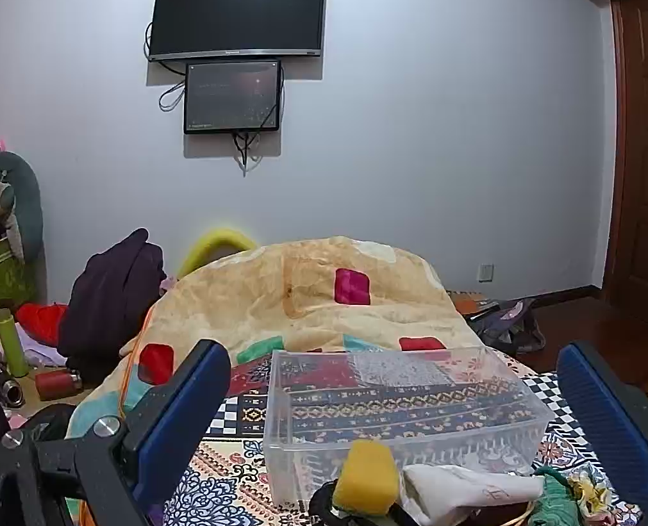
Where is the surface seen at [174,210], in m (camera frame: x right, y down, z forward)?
(-0.649, -0.211, 1.597)

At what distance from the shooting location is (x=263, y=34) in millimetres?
1374

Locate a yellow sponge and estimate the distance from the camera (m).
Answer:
(367, 478), 0.224 m

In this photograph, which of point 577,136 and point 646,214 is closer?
point 646,214

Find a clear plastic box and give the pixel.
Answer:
(404, 404)

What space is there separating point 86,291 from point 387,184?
1.297 m

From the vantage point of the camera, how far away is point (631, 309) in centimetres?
174.7

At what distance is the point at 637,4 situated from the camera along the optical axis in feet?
4.281

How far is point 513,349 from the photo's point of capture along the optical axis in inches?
60.23

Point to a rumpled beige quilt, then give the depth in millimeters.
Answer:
(305, 292), 868 millimeters

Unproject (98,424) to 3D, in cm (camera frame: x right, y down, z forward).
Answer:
(-5.3, 3.7, 7.4)

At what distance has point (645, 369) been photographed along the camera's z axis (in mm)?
1279

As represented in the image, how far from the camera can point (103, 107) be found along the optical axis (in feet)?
4.652

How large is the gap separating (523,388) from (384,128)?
1.472m

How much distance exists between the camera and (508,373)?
38.2 centimetres

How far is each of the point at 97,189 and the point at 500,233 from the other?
194.7cm

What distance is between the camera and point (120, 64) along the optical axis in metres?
1.377

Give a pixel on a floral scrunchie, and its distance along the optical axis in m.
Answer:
(597, 507), 0.200 m

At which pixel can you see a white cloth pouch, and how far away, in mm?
(468,491), 212 mm

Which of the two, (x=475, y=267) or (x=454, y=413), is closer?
(x=454, y=413)

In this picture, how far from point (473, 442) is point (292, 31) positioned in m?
1.560

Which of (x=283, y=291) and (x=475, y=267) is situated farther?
(x=475, y=267)
